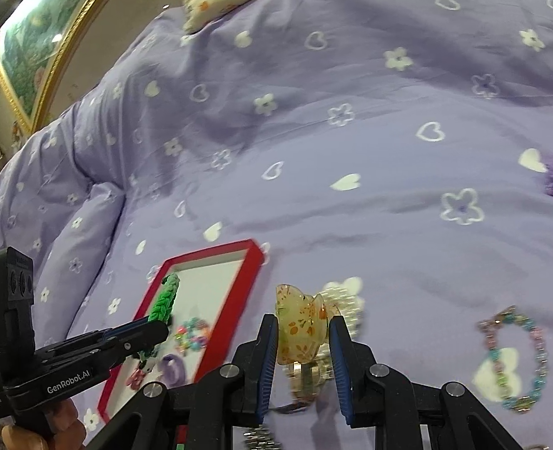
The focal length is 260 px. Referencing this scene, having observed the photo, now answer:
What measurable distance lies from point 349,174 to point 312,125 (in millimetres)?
144

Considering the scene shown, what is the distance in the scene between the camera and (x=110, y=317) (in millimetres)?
434

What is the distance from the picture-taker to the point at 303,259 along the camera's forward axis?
0.267 metres

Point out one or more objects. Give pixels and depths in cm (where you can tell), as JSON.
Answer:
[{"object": "braid", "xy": [164, 299], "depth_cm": 20.1}, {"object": "clip", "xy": [299, 328], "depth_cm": 12.2}, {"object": "pastel bracelet", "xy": [515, 361]}]

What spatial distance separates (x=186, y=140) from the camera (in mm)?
519

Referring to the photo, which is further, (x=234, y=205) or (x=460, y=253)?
(x=234, y=205)

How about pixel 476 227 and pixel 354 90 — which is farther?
pixel 354 90

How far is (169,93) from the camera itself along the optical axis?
1.543 feet

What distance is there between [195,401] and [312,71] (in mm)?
470

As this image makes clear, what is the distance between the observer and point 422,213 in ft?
0.715

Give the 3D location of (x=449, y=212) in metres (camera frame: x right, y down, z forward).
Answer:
(0.161, -0.016, 0.201)

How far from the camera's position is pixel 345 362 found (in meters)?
0.076

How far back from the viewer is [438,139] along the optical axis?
0.272m

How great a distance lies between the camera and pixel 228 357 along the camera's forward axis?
22.7 cm

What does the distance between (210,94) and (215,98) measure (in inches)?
0.53

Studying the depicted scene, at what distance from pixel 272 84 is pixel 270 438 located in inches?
19.85

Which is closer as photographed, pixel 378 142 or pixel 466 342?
pixel 466 342

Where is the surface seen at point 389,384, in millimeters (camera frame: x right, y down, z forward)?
(33, 47, 59)
